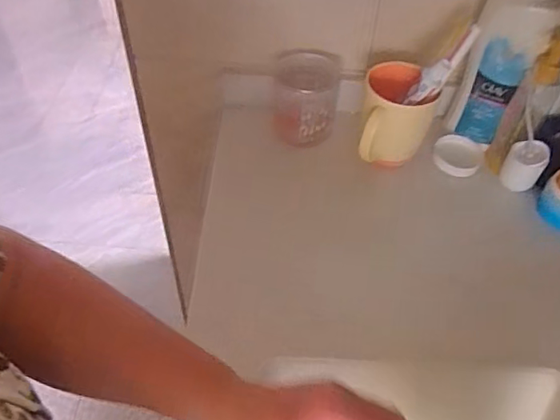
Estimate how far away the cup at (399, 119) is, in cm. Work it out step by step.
Edges: (398, 61), (398, 166)
Actual size: about 12.7 cm
Apparent size = 166 - 61 = 105 px
Focal length: about 510 px
Depth = focal length * actual size / apparent size = 510 * 12.7 / 105 = 61.7 cm
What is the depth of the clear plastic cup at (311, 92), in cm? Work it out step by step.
Edges: (307, 49), (307, 147)
Actual size: about 12.3 cm
Apparent size = 147 - 49 = 98 px
Depth = focal length * actual size / apparent size = 510 * 12.3 / 98 = 64.0 cm
